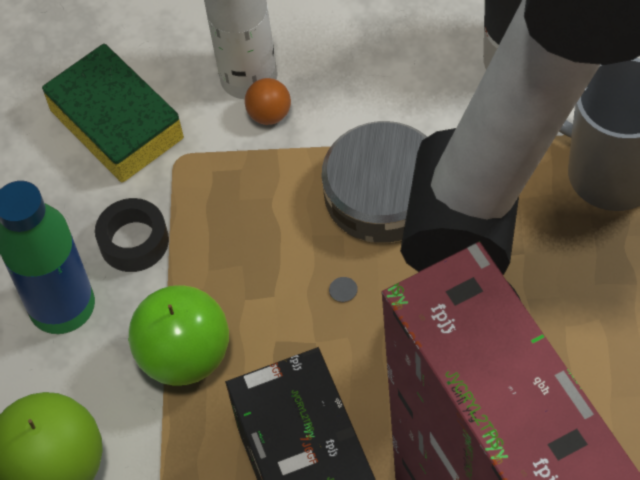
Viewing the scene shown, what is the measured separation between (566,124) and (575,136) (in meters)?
0.045

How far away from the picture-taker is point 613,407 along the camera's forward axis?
1085 mm

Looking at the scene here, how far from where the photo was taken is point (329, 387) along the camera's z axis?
1018 mm

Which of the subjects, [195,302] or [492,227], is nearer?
[492,227]

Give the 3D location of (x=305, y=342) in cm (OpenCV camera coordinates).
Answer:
(-1.0, 7.0, 112.4)

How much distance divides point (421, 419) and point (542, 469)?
11.7cm

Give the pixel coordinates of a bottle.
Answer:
(43,260)

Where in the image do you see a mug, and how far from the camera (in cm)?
[603,151], 110.3 cm

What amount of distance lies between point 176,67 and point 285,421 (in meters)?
0.354

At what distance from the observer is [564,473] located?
2.478 ft

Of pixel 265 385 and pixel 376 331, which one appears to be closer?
pixel 265 385

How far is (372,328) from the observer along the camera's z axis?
3.695ft

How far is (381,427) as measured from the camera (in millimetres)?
1088

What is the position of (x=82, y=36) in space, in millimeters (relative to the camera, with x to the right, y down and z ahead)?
(-183, -156, 1273)

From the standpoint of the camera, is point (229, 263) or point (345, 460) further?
point (229, 263)

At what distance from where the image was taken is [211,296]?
1.147 meters

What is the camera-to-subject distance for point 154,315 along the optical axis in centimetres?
107.4

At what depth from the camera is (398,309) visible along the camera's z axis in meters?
0.804

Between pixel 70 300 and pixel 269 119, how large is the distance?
203mm
